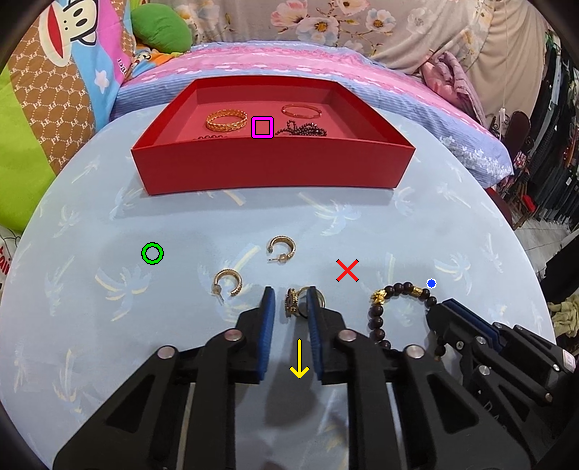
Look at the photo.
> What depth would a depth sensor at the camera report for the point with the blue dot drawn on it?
142 mm
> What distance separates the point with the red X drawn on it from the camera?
145 mm
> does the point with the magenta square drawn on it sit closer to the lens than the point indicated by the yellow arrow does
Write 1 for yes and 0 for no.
0
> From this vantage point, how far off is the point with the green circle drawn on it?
136 mm
